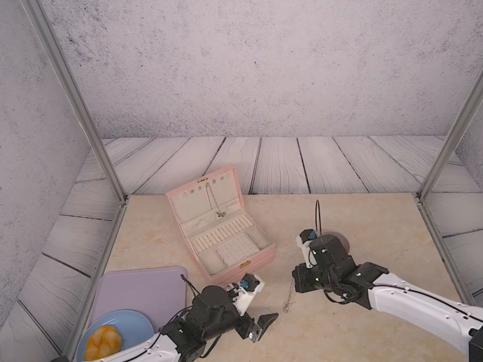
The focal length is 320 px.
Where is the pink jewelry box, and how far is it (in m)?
(222, 239), 1.018 m
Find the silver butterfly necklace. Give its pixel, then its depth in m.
(208, 186), 0.978 m
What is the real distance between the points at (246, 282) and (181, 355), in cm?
19.7
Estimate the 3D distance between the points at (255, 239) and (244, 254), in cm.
9.6
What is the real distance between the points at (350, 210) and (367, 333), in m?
0.464
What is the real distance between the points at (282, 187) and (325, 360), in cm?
64.3
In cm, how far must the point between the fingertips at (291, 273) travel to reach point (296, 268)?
10.8
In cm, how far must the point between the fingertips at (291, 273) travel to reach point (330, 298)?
14.7
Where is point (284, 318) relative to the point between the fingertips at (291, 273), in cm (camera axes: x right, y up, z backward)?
-1.5, -13.8, -5.6
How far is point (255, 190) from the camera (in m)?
1.263
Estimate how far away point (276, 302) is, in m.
0.947
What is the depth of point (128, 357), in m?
0.519
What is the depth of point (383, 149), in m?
1.119
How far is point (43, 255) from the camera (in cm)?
81.8
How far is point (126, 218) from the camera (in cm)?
118.0
